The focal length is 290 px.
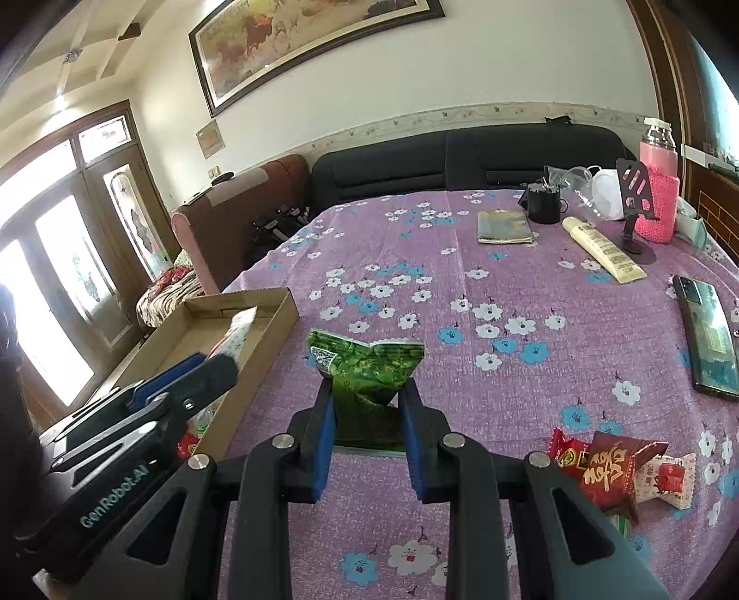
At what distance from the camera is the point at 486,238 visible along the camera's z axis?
36.2cm

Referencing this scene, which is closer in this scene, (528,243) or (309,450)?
(309,450)

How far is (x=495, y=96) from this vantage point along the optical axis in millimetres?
1078

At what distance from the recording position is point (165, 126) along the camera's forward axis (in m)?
1.855

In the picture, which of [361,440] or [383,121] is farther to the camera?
[383,121]

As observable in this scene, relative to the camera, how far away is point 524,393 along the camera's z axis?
6.96 inches

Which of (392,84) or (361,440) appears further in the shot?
(392,84)

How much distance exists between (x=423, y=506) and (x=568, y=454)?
0.091 meters

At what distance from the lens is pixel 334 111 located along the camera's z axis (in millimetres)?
1452

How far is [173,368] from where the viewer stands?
134mm

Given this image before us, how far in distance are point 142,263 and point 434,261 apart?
3212mm

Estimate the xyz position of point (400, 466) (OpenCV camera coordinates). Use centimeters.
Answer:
(2.0, 10.0, 16.3)

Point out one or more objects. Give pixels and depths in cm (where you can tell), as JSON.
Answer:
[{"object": "black cup", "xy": [545, 203], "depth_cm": 35.1}, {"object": "pink bottle", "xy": [658, 203]}, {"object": "phone", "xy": [705, 339]}, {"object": "green snack packet", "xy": [369, 373], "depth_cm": 11.2}, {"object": "cream tube", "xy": [602, 249], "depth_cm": 24.9}, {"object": "box", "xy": [273, 318]}]

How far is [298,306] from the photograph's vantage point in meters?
0.351

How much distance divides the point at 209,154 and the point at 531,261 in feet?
8.795

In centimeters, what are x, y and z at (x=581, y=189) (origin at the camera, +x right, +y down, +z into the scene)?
(34.2, -19.8, 33.1)

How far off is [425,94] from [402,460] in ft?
5.606

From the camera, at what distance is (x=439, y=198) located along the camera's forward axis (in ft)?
1.784
